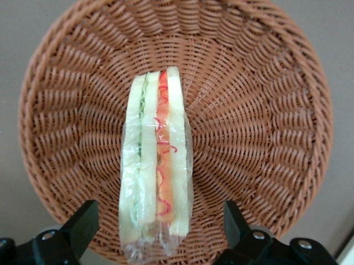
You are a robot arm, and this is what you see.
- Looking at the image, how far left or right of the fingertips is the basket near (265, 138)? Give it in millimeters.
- Something like 111 mm right.
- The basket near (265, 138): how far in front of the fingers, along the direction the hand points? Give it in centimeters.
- 8.3 cm along the approach axis.
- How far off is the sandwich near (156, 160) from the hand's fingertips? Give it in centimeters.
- 3.6 cm away.
